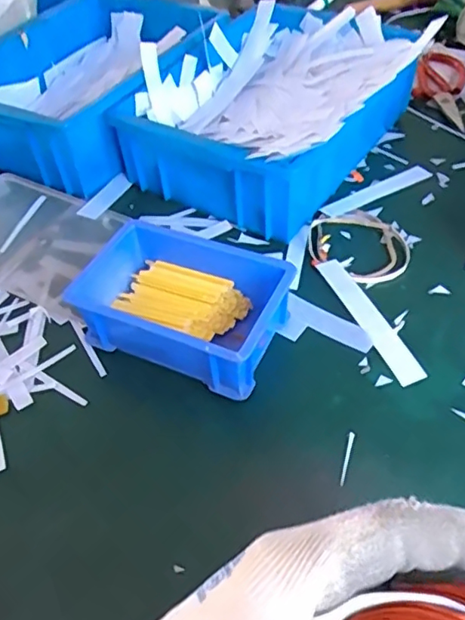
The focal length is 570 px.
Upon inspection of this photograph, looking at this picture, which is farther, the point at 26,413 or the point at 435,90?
the point at 435,90

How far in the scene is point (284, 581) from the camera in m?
0.171

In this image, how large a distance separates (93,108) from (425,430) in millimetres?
381

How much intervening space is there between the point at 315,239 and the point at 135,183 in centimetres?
19.1

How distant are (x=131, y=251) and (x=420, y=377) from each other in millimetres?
238

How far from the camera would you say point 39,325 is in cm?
45.8

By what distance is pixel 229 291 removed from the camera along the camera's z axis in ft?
1.444

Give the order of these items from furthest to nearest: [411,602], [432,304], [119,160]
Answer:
1. [119,160]
2. [432,304]
3. [411,602]

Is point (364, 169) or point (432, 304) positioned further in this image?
point (364, 169)

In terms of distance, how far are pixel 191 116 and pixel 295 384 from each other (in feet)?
1.022

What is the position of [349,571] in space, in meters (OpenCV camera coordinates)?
(0.036, 0.079, 0.173)

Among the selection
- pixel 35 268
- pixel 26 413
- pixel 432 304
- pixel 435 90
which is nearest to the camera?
pixel 26 413

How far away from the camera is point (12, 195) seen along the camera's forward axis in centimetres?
55.3

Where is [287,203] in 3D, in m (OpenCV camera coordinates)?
(0.045, -0.087, 0.469)

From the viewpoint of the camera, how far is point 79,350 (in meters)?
0.436

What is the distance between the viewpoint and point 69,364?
1.413 feet

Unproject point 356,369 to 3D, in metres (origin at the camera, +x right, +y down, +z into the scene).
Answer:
(0.090, 0.043, 0.414)

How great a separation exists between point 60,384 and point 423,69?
0.553 metres

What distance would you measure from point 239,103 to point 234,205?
12.5cm

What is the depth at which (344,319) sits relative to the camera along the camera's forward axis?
44.2 centimetres

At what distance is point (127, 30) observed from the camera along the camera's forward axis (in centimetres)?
70.1

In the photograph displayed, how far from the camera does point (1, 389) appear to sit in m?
0.423
